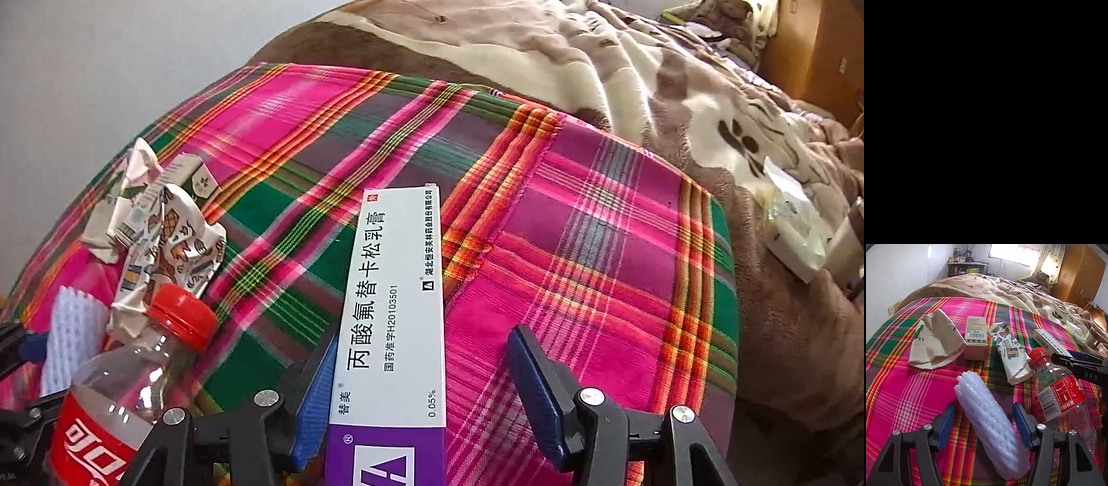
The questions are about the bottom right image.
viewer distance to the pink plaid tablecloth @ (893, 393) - 0.107 m
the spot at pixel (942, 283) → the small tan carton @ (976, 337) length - 0.553 m
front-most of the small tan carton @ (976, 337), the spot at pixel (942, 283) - The small tan carton @ (976, 337)
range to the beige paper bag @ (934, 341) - 0.155 m
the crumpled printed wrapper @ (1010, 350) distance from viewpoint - 0.139 m
